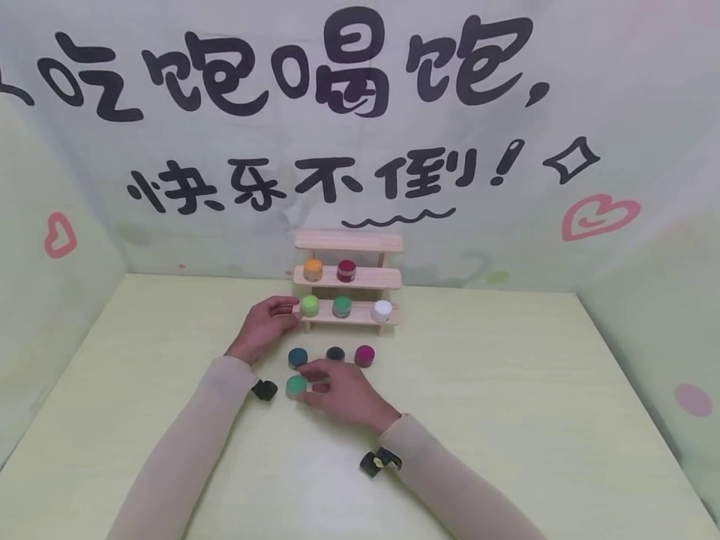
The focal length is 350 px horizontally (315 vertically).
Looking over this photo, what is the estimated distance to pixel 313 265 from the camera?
0.614 m

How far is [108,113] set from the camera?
0.444 metres

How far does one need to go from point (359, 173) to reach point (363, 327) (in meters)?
0.321

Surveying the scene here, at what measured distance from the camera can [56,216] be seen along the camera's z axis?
20.14 inches

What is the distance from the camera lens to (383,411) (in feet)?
1.588

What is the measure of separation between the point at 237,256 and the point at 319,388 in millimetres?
336

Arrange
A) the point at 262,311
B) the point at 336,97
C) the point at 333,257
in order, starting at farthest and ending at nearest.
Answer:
the point at 333,257
the point at 262,311
the point at 336,97

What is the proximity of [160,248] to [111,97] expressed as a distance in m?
0.325

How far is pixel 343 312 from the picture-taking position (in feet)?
2.045

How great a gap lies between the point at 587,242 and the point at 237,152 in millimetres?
633

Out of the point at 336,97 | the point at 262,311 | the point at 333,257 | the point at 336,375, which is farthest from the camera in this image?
the point at 333,257

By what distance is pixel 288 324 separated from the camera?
0.599 meters

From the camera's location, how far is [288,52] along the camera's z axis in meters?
0.406

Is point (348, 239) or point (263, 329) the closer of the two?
point (263, 329)

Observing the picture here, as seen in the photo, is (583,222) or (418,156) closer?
(418,156)

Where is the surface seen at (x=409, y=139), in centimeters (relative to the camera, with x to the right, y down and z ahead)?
(7.0, -20.5, 50.3)

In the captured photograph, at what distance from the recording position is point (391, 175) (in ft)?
1.811

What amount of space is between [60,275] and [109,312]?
0.466 feet

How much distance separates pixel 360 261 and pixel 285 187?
24.4 centimetres

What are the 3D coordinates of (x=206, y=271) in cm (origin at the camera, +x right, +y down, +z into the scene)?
(-33.3, 0.3, 73.2)

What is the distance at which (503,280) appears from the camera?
0.743 m

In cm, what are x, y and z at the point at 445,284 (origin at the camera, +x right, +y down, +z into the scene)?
(17.9, 3.4, 75.5)

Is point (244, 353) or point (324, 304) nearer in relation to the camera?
point (244, 353)
